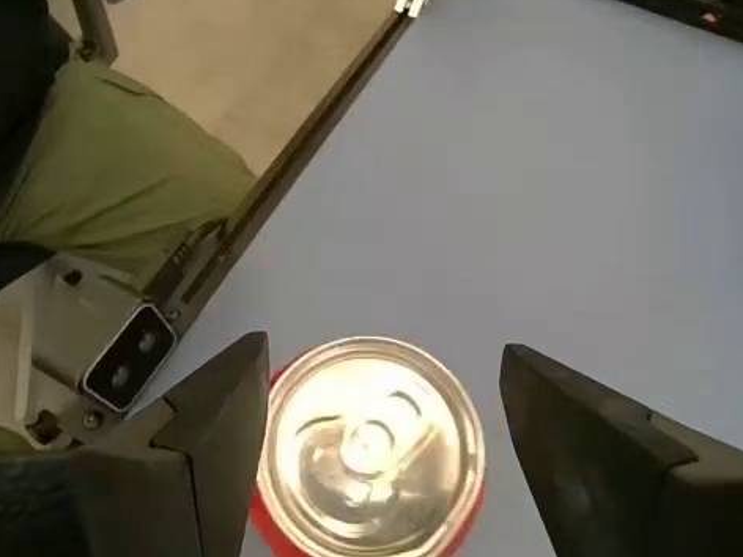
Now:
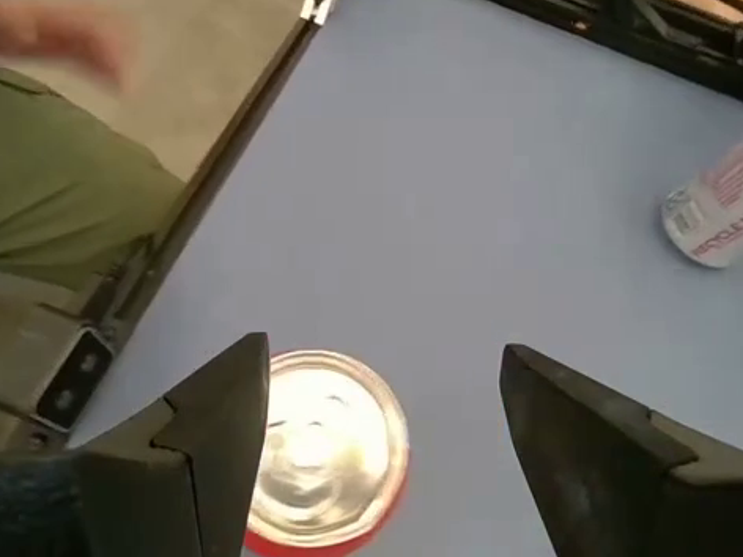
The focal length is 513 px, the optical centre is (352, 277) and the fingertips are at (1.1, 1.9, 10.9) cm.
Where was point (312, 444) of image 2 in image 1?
[369, 446]
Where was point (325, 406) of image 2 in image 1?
[387, 402]
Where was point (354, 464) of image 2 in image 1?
[420, 474]
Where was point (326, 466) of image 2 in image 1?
[385, 474]
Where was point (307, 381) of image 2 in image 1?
[368, 372]
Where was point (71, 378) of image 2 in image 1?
[129, 355]
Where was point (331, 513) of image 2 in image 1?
[389, 532]
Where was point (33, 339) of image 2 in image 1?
[94, 310]
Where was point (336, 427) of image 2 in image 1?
[399, 427]
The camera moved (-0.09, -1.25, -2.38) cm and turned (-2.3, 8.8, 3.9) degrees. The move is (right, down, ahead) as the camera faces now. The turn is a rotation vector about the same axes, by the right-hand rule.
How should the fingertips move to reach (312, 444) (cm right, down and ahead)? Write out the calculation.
Same point in image 1: (369, 446)
Lens distortion: small
Without the rotation = (369, 446) rotated by (2.3, -8.8, -3.9) degrees = (301, 425)
Shift in y = 425 - 444 = -19 px
Pixels from centre = 425 - 277 = 148 px
Depth = (focal length * move down - pixels from centre * move ahead) / shift = (513 * (-1.25) - 148 * (-2.38)) / (-19) = (-641.25 - (-352.24)) / (-19) = -289.01 / (-19) = 15.2 cm
Right of the camera = (x - centre x) * depth / focal length = (312 - 352) * 15.2 / 513 = -1.2 cm
Down from the camera = (y - centre y) * depth / focal length = (444 - 277) * 15.2 / 513 = 4.9 cm
Offset = (right, down, depth) - fingertips = (-1.2, 4.9, 15.2) - (1.1, 1.9, 10.9) = (-2.3, 3.0, 4.3) cm
Would closing now pinch that exact spot? no
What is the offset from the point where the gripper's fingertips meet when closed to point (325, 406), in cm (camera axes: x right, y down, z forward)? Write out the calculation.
Same point in image 1: (387, 402)
Lens distortion: small
Without the rotation = (387, 402) rotated by (2.3, -8.8, -3.9) degrees = (316, 380)
Shift in y = 380 - 406 = -26 px
Pixels from centre = 380 - 277 = 103 px
Depth = (focal length * move down - pixels from centre * move ahead) / shift = (513 * (-1.25) - 103 * (-2.38)) / (-26) = (-641.25 - (-245.14)) / (-26) = -396.11 / (-26) = 15.2 cm
Right of the camera = (x - centre x) * depth / focal length = (325 - 352) * 15.2 / 513 = -0.8 cm
Down from the camera = (y - centre y) * depth / focal length = (406 - 277) * 15.2 / 513 = 3.8 cm
Offset = (right, down, depth) - fingertips = (-0.8, 3.8, 15.2) - (1.1, 1.9, 10.9) = (-1.9, 1.9, 4.3) cm
Would closing now pinch that exact spot? no
